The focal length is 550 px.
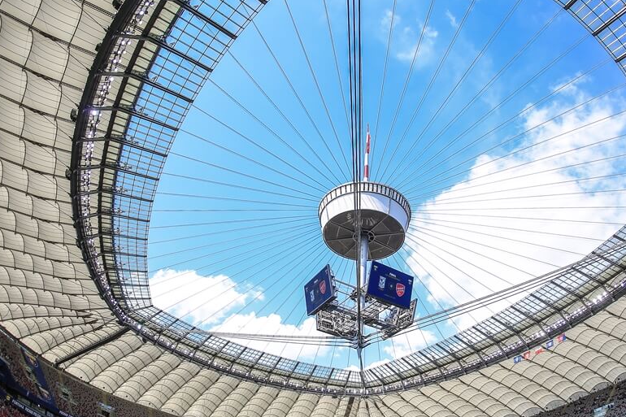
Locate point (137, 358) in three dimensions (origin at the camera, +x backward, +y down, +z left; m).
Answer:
(-62.40, 16.65, 19.16)

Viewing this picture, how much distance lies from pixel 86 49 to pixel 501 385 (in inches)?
2079

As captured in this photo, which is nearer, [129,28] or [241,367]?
[129,28]

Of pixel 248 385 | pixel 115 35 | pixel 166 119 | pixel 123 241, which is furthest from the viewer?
pixel 248 385

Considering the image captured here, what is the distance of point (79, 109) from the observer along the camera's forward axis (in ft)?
119

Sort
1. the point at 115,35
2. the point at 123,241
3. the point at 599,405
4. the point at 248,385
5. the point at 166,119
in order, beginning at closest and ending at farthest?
the point at 115,35
the point at 166,119
the point at 123,241
the point at 599,405
the point at 248,385

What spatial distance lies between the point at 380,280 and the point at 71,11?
90.9 ft

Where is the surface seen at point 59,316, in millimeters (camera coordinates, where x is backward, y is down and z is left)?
(-54484, 10388, 23799)

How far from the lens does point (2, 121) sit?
36.0 metres

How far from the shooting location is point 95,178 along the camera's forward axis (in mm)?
41669

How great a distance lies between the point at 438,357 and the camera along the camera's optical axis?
200ft

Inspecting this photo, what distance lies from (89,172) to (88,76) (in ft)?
27.7

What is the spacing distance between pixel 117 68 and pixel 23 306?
92.9ft

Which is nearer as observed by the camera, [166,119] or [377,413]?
[166,119]

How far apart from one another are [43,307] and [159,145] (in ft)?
75.7

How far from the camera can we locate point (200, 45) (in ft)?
119

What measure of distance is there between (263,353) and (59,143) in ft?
116

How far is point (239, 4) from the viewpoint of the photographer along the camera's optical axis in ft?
114

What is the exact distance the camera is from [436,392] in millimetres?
65151

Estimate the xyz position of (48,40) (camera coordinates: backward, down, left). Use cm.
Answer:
(-3284, -923, 1453)

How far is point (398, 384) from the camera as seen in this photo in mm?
65758

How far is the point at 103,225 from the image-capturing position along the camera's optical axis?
1774 inches

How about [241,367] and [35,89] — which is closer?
[35,89]
